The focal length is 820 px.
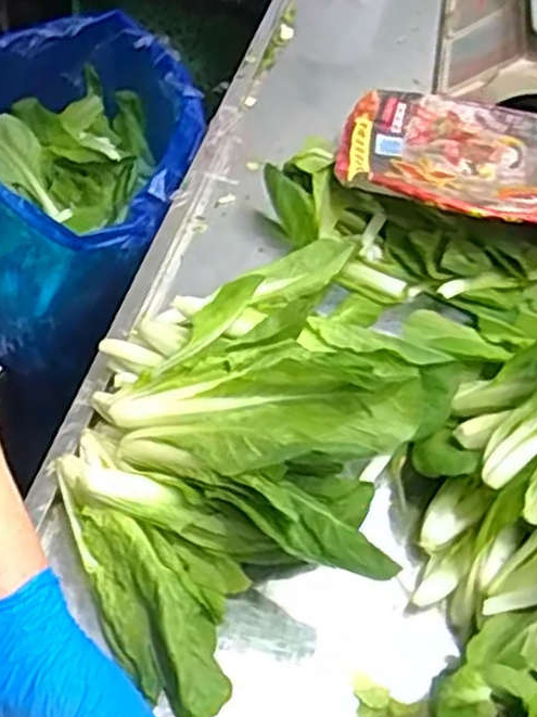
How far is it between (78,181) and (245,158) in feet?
0.719

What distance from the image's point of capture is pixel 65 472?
583mm

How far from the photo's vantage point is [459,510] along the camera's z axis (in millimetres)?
638

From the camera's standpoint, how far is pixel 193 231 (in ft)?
2.676

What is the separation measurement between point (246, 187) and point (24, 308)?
0.280 meters

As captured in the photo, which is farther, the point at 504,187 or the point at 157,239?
the point at 504,187

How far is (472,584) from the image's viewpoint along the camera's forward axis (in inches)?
23.61

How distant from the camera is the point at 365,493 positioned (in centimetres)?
62.4

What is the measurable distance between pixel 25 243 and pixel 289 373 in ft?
1.392

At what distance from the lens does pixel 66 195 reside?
0.974 m

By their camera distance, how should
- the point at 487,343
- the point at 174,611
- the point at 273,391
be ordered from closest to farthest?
the point at 174,611
the point at 273,391
the point at 487,343

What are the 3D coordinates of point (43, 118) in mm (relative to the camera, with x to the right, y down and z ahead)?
(-278, -295, 975)

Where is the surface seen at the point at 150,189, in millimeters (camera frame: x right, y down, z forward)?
(-122, -171, 818)

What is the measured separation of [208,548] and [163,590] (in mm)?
52

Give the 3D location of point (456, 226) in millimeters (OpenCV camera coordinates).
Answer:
(178, -132, 867)

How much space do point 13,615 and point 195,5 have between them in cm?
129.5

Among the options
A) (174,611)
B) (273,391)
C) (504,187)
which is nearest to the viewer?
(174,611)

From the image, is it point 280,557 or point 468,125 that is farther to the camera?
point 468,125

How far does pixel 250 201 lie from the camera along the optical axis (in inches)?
33.80

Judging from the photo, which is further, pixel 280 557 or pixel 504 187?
pixel 504 187

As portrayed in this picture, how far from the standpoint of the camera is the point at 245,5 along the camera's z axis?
139.9 cm

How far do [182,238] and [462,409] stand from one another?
317 millimetres

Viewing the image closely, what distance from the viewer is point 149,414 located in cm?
60.0
